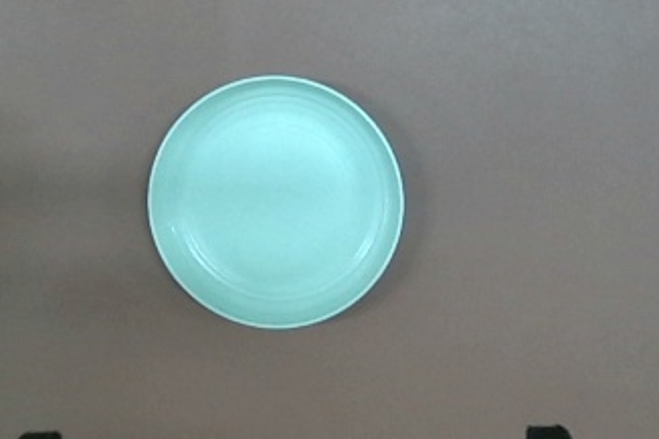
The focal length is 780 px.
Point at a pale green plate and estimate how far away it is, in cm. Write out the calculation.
Position in the image: (273, 201)
Edge pixels: (146, 202), (403, 202)
Span in the image = 403 − 146 = 257 px
Real span ≈ 19.9 cm
Distance = focal length × real span ÷ span in the image = 780 × 19.9 ÷ 257 = 60.4 cm
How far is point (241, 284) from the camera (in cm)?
62.2
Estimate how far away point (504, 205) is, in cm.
62.7
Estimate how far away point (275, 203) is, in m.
0.616
